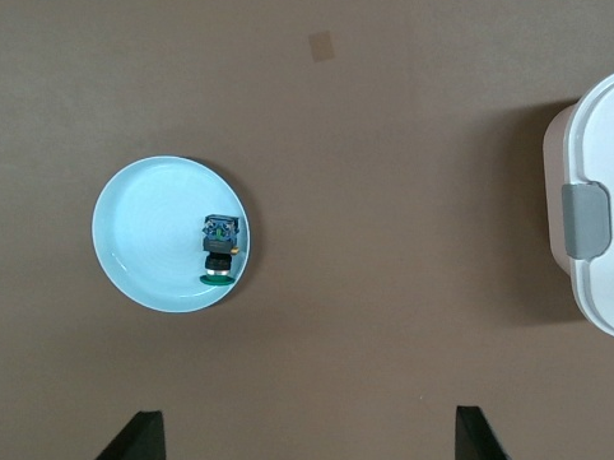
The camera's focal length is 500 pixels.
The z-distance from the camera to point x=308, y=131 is 22.0 inches.
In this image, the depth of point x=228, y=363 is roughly 24.6 inches.
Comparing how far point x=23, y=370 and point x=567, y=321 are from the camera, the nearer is point x=567, y=321.
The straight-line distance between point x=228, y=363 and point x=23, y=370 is 10.6 inches.
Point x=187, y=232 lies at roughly 23.6 inches from the camera.
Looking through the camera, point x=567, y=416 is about 23.0 inches away.
